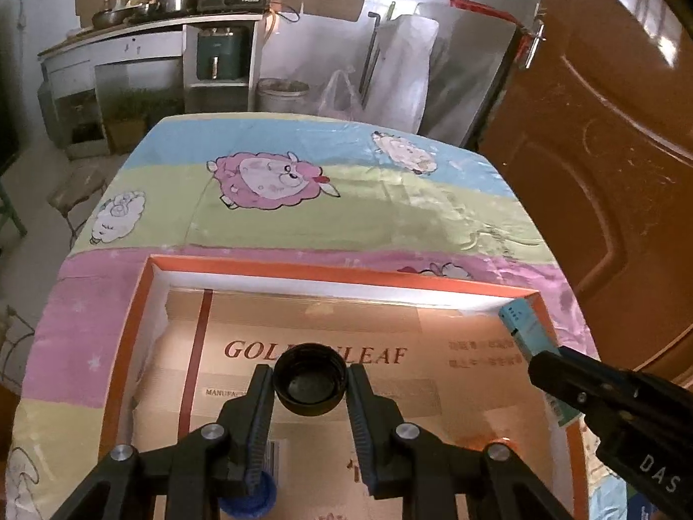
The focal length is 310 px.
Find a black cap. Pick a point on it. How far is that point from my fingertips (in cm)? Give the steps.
Where the fingertips would meet: pixel (310, 373), depth ≈ 13.1 cm
Black cap: pixel (310, 374), depth ≈ 12.7 cm
Forward = object depth - fingertip depth = 12.7 - 13.1 = -0.4 cm
Right of the fingertips ≈ 0.0 cm
Down from the fingertips ≈ -0.1 cm
Distance = √(forward² + right² + down²) = √((-0.4)² + 0.0² + (-0.1)²) = 0.4 cm
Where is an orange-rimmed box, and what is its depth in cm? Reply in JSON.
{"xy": [434, 347], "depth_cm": 19.7}
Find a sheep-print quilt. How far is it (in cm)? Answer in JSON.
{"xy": [258, 187], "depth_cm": 27.5}
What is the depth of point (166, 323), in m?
0.179
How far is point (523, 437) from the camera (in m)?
0.162
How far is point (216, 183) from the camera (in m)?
0.272
